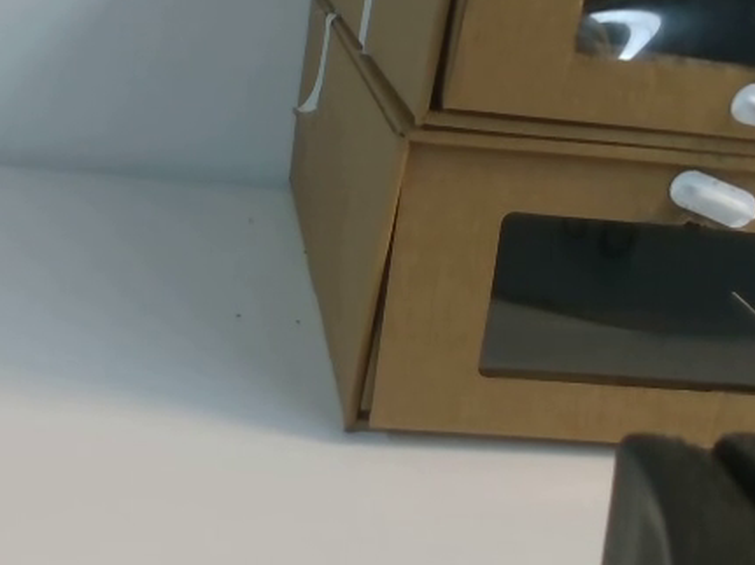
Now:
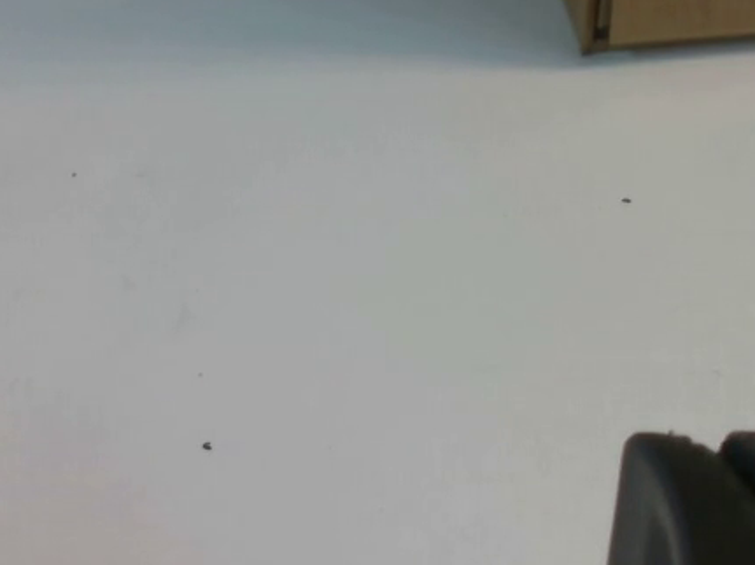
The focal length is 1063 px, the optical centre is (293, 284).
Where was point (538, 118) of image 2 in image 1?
[300, 487]
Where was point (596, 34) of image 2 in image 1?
[359, 415]
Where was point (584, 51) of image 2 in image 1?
[347, 428]
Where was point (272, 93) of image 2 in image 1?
[53, 428]
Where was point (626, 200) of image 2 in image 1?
out of view
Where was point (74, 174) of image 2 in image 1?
out of view
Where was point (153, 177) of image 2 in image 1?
out of view
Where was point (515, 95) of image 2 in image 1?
[282, 462]
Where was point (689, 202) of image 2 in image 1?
out of view
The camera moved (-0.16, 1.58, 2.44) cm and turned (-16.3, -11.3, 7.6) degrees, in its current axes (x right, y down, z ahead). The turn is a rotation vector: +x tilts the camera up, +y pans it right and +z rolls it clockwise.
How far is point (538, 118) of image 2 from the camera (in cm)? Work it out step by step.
Match in image 1: (300, 487)
Lens distortion: small
With the camera's turn undone = (300, 487) rotated by (16.3, 11.3, -7.6) degrees = (519, 166)
Disparity in y = 166 - 118 = 48 px
Pixels from centre = 166 - 284 = -118 px
Depth = (focal length × move down - pixels from centre × move ahead) / disparity = (1063 × 1.58 - (-118) × 2.44) / 48 = (1679.54 - (-287.92)) / 48 = 1967.46 / 48 = 41.0 cm
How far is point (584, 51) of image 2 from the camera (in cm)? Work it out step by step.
Match in image 1: (347, 428)
Lens distortion: small
With the camera's turn undone = (347, 428) rotated by (16.3, 11.3, -7.6) degrees = (562, 100)
Disparity in y = 100 - 51 = 49 px
Pixels from centre = 100 - 284 = -184 px
Depth = (focal length × move down - pixels from centre × move ahead) / disparity = (1063 × 1.58 - (-184) × 2.44) / 49 = (1679.54 - (-448.96)) / 49 = 2128.5 / 49 = 43.4 cm
